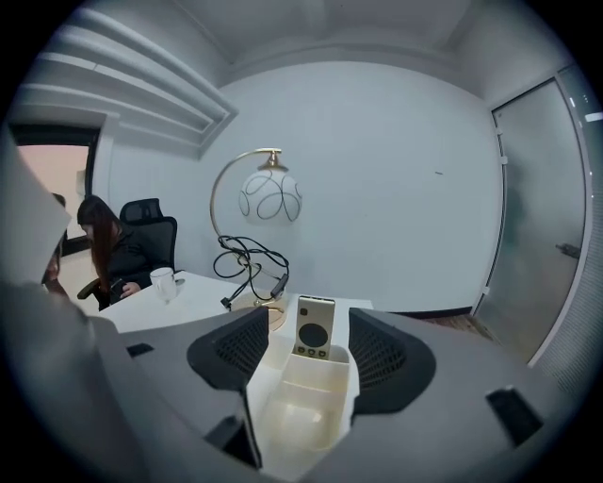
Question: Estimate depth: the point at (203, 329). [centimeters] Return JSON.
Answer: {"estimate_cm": 4.8}

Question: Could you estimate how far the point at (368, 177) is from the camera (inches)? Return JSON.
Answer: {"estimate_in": 38.4}

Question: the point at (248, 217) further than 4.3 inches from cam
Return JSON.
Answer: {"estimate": true}

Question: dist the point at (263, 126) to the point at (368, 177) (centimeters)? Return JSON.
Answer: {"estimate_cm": 101.2}

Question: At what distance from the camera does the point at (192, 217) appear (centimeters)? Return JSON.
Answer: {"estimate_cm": 139.0}

